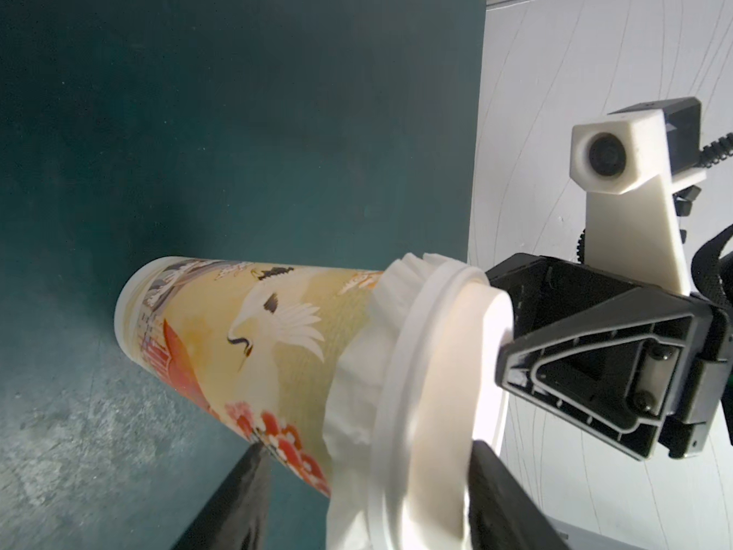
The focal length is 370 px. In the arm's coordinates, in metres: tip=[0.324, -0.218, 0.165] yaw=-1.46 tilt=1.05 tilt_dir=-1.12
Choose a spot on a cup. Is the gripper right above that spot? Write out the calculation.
Cup: at (242, 332)
Spot straight below the gripper: (302, 440)
Gap right in the picture ≈ 0.009 m (measured in the arm's xy plane; from this camera angle, the point appears left of the landing spot)
Gap up in the picture ≈ 0.022 m
Picture right, in the arm's axes = (cos(yaw), sin(yaw)) = (cos(-1.46), sin(-1.46)) = (0.111, -0.994)
Picture up, in the arm's axes = (-sin(yaw), cos(yaw)) = (0.994, 0.111)
Move = gap right × picture right + gap up × picture up = 0.009 × (0.111, -0.994) + 0.022 × (0.994, 0.111) = (0.023, -0.007) m
Goal = tip + move = (0.324, -0.218) + (0.023, -0.007) = (0.347, -0.225) m
Length of the move = √(0.023² + (-0.007)²) = 0.024 m
Lined up (within 0.02 m)? 0.024 ≥ 0.02, so no
